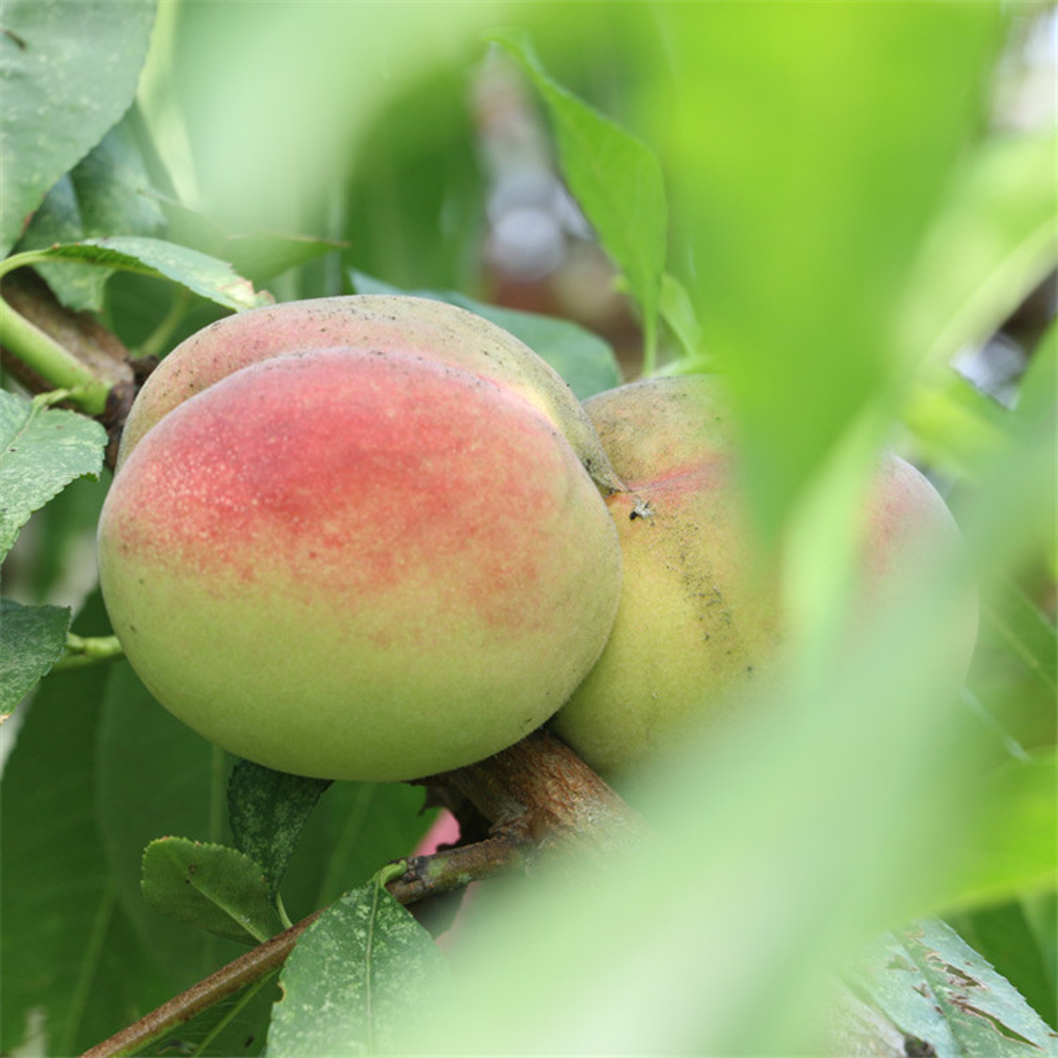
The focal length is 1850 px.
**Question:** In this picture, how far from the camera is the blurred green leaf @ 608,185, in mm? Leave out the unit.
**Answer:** 319

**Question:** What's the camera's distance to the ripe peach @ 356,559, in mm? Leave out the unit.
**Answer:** 220

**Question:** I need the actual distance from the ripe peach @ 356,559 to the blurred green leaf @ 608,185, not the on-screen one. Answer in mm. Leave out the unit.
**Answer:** 122

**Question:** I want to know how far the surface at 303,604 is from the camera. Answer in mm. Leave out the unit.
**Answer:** 219

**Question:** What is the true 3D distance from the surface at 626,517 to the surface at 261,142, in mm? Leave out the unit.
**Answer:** 114

